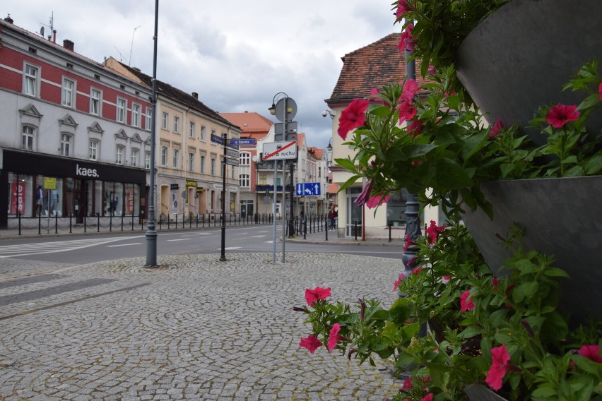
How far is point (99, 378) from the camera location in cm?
341

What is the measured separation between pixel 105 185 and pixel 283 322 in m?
31.0

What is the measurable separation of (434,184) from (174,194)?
137ft

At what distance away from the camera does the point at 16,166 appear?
82.1ft

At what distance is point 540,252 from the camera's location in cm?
104

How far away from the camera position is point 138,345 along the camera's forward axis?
423cm

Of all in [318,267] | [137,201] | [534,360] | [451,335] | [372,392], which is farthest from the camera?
[137,201]

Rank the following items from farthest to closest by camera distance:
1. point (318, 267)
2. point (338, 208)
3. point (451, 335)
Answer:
point (338, 208)
point (318, 267)
point (451, 335)

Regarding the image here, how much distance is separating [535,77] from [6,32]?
99.4ft

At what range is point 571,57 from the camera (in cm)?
102

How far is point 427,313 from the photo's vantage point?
5.34ft

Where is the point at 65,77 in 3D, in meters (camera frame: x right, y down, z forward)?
(-15.64, -8.18, 28.92)

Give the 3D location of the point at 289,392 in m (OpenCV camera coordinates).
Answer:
(-0.09, 1.40, 3.19)

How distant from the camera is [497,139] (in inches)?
43.4

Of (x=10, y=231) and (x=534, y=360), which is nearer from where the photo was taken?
(x=534, y=360)

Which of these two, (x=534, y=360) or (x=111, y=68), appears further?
(x=111, y=68)

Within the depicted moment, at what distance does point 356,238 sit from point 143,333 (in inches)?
647

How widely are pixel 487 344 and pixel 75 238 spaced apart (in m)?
22.7

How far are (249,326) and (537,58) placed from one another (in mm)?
4405

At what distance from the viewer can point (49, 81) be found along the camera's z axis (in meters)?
27.6

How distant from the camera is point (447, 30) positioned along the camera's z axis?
50.3 inches

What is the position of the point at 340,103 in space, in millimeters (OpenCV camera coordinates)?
(1964, -4780, 21438)
